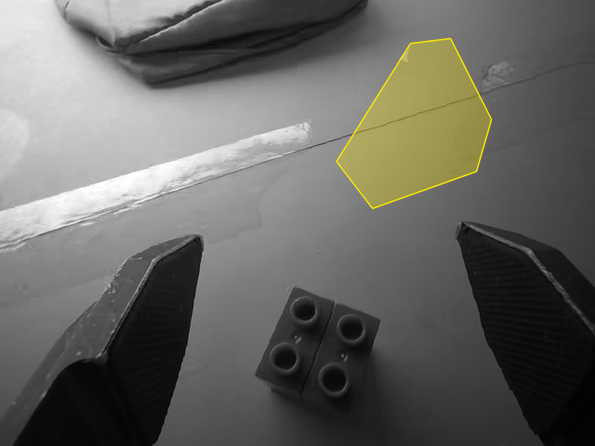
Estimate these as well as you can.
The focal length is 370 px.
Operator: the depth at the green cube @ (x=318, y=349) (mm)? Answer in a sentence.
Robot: It's 120 mm away.
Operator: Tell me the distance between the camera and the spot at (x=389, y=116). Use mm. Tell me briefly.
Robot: Approximately 221 mm.
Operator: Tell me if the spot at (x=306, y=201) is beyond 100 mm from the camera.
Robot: Yes
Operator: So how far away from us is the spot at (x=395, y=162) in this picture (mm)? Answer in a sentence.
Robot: The depth is 202 mm.
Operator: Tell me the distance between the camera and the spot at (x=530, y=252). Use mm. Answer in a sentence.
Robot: Its depth is about 73 mm.
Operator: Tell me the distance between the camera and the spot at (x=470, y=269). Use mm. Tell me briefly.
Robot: 98 mm or so.
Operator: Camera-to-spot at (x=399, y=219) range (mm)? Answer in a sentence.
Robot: I'd estimate 182 mm.
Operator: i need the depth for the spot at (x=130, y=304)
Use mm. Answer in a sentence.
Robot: Its depth is about 63 mm.
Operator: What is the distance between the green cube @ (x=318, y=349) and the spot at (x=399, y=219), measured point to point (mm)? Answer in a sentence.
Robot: I get 88 mm.
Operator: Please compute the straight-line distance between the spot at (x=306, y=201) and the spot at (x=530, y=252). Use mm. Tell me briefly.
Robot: Looks like 127 mm.
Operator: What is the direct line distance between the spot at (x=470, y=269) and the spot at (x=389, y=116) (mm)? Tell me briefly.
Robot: Approximately 147 mm.
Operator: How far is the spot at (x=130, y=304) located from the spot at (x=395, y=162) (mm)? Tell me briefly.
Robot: Somewhere around 169 mm.
